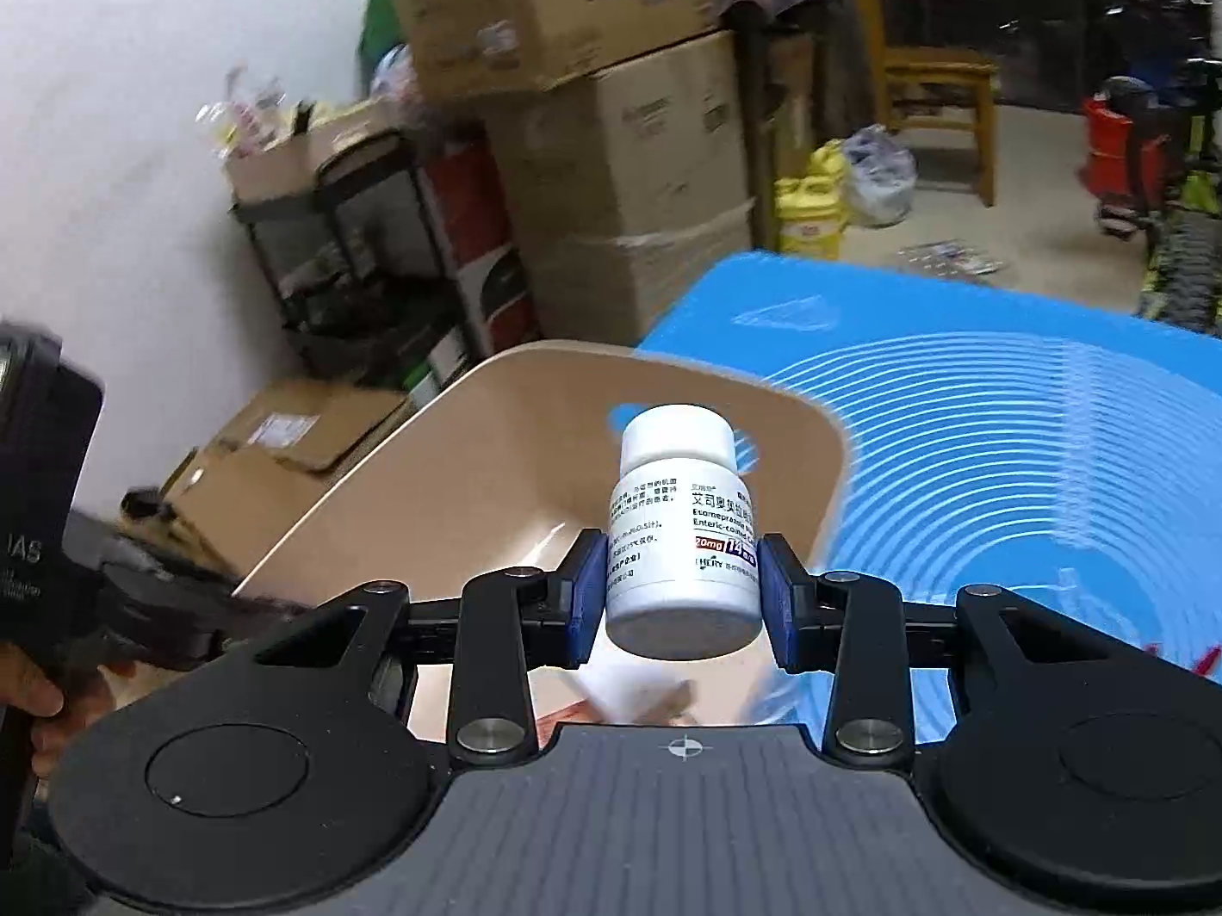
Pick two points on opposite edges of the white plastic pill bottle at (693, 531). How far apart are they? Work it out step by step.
Real span ≈ 3.1 cm
Edge pixels: (607, 536), (756, 529)
Apparent span = sqrt((756 - 607)^2 + (536 - 529)^2) = 149 px
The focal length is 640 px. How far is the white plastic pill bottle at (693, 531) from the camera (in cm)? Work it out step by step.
Distance from the camera = focal length * real span / apparent span = 640 * 3.1 / 149 = 13.3 cm
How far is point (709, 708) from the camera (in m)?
0.275
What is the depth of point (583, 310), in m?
1.052
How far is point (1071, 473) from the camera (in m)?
0.351
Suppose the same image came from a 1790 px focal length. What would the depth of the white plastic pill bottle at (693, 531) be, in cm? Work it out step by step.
Distance from the camera = focal length * real span / apparent span = 1790 * 3.1 / 149 = 37.2 cm
